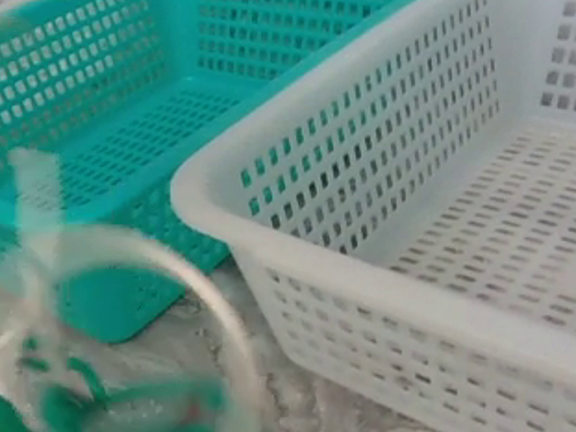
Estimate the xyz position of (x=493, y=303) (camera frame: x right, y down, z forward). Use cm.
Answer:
(10.0, 4.4, 37.2)

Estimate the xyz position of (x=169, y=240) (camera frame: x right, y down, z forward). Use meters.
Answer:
(-0.058, 0.012, 0.351)

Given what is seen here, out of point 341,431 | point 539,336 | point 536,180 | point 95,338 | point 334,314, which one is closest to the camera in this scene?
point 539,336

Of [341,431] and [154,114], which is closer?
[341,431]

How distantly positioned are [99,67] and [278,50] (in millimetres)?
141

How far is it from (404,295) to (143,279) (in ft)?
0.521

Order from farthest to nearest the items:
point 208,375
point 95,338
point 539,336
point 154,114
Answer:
point 154,114 > point 95,338 > point 208,375 > point 539,336

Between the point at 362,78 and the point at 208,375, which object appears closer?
the point at 208,375

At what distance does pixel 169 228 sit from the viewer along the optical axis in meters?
0.346

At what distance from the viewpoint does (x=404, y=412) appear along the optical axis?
1.011 feet

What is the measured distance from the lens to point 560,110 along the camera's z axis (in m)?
0.514

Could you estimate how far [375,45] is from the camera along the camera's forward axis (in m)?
0.396

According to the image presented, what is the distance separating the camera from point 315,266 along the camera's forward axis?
242 millimetres

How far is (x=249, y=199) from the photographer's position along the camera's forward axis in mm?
324

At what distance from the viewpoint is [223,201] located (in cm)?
30.7

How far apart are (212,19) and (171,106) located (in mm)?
79

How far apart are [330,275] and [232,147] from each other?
0.100 metres

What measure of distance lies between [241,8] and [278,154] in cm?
28.8

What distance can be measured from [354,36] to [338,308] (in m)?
0.185

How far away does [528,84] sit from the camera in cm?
51.7

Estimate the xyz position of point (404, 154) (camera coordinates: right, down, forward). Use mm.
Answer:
(63, -33, 426)

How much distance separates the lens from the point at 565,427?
0.244 meters

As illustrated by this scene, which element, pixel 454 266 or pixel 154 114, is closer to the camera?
pixel 454 266
